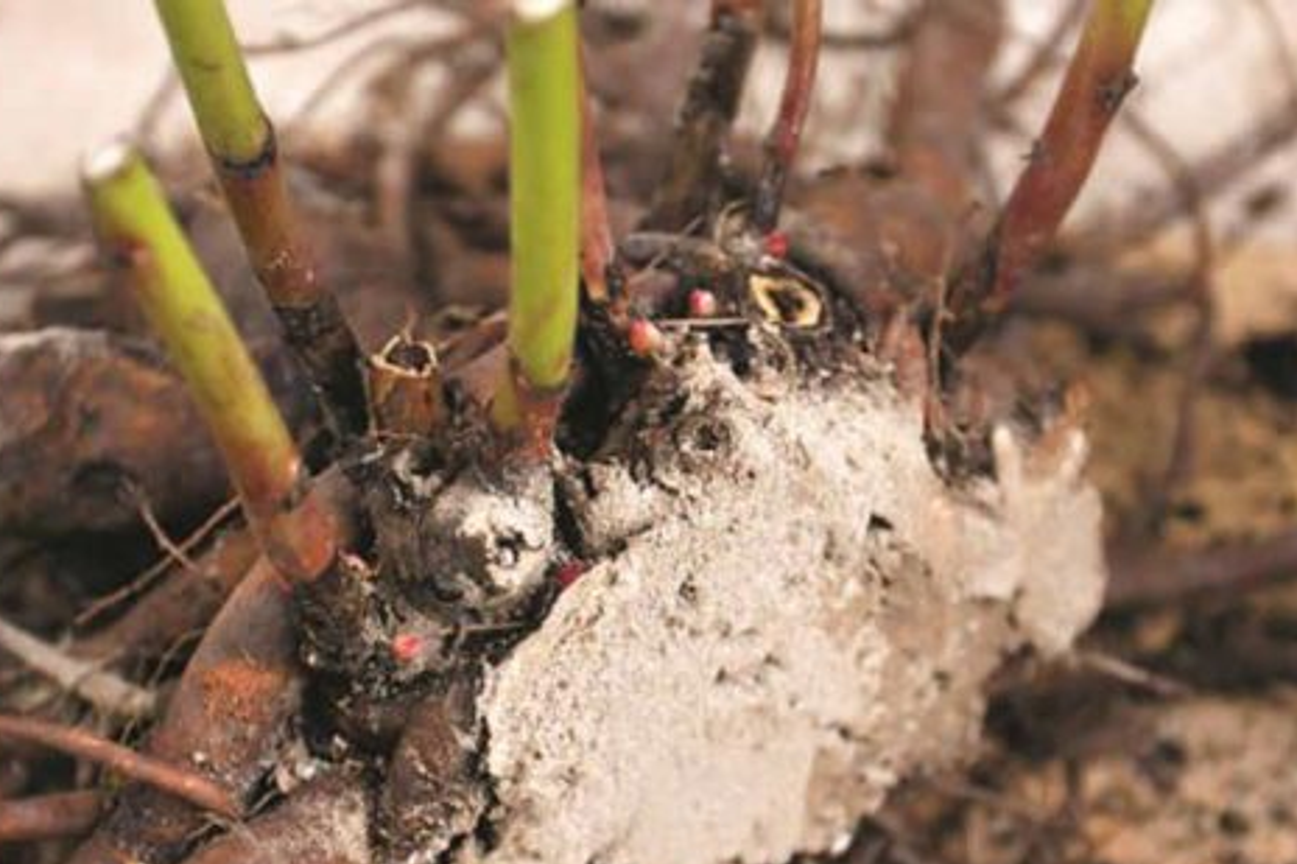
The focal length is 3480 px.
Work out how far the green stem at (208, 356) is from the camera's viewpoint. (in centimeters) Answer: The depth is 45.4 cm.
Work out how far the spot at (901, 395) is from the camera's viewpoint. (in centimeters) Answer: The depth is 58.1 cm.
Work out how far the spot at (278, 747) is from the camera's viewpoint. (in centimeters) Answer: The depth is 54.5 cm.
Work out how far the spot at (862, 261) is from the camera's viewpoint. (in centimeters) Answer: The depth is 59.2 cm.
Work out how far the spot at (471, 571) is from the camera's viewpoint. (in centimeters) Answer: The depth is 52.6 cm.
